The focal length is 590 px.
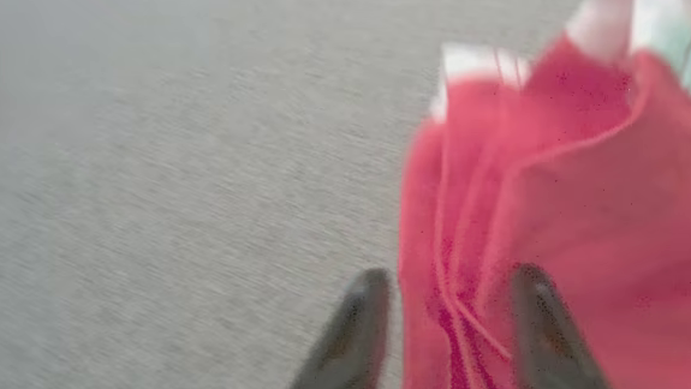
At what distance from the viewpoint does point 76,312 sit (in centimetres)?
23.2

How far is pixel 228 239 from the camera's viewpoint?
0.752ft

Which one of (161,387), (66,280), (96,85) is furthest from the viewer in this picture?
(96,85)

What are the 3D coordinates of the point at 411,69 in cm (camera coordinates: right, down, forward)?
(3.0, -5.6, 26.5)

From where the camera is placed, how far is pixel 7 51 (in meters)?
0.382

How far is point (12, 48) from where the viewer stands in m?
0.382

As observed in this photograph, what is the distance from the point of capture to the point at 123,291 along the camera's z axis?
0.230 m

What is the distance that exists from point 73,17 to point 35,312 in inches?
8.52

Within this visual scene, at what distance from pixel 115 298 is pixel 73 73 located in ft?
0.535

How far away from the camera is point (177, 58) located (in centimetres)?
32.4

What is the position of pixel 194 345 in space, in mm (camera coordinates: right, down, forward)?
(-50, 51, 205)

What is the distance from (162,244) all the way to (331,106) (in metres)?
0.088

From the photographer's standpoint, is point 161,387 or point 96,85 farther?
point 96,85

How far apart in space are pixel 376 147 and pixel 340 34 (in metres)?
0.089

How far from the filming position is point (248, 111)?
27.6cm

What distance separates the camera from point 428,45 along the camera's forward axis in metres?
0.275

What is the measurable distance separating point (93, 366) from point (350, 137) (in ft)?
0.410

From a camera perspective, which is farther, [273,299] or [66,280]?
[66,280]

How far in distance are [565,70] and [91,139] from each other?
22.8 centimetres

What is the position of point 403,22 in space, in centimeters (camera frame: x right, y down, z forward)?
(2.9, -8.5, 29.7)

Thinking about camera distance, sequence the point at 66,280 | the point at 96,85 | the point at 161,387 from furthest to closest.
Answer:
the point at 96,85 > the point at 66,280 > the point at 161,387

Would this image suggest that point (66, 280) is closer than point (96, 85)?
Yes

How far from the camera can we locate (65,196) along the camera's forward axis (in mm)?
275
